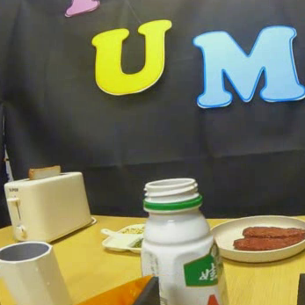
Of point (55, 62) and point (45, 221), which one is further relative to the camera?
point (55, 62)

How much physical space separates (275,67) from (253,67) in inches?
2.56

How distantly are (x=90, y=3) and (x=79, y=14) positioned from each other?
0.204ft

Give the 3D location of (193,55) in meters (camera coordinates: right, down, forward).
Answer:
(0.112, -0.343, 0.841)

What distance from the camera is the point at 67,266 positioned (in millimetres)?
463

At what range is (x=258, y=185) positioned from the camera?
775mm

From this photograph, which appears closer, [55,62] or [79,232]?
[79,232]

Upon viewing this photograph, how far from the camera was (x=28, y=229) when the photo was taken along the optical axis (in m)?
0.610

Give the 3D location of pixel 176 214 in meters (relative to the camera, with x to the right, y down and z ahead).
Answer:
(0.013, 0.042, 0.166)

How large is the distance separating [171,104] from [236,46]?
0.282m

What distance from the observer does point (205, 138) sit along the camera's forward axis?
83.0cm

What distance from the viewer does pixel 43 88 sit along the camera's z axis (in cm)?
104.7

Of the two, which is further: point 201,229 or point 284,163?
point 284,163

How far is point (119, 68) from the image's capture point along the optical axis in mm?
933

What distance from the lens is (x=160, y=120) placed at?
87.9 cm

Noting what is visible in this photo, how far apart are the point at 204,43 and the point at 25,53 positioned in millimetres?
768

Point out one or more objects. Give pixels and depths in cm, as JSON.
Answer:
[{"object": "plate", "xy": [229, 232], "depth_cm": 54.0}, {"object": "white bottle", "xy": [190, 279], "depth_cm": 15.5}, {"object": "toaster", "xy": [46, 205], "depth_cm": 63.5}, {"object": "cup", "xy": [29, 278], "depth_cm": 27.5}]

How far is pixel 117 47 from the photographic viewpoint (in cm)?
93.8
